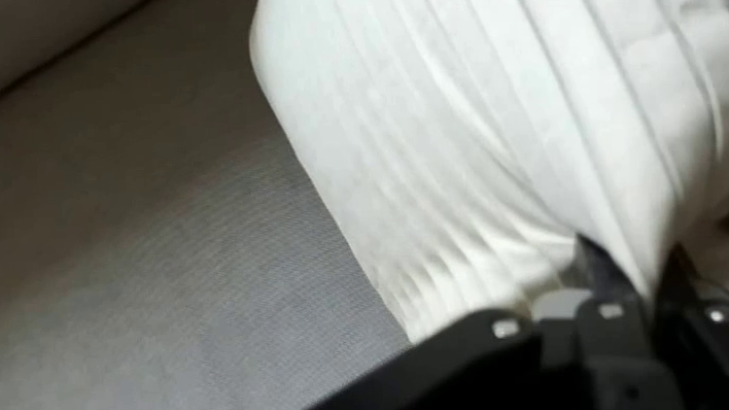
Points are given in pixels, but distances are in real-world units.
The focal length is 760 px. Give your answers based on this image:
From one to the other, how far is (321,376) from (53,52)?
0.848 feet

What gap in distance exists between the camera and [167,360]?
17.88 inches

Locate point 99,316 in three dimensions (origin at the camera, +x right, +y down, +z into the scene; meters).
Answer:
(-0.154, 0.066, 0.471)

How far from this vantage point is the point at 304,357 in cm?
42.2

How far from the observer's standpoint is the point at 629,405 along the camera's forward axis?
0.298 feet

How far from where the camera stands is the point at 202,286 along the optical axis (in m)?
0.448

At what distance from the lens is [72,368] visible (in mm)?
476

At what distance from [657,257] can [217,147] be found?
348 millimetres

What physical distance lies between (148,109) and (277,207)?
0.102 meters

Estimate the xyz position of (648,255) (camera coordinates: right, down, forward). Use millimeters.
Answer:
(52, 9, 132)

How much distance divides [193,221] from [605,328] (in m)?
0.361

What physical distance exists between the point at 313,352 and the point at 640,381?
0.336 metres

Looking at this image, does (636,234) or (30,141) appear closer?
(636,234)

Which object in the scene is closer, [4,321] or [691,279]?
[691,279]

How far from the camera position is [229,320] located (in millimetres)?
441

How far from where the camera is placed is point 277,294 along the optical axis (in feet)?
1.415

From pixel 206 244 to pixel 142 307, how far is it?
0.180 feet

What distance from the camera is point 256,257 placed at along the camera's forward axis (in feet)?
1.434

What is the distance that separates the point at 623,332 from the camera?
0.117m

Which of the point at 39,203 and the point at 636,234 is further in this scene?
the point at 39,203

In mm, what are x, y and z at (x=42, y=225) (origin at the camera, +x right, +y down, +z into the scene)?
(-191, 12, 489)
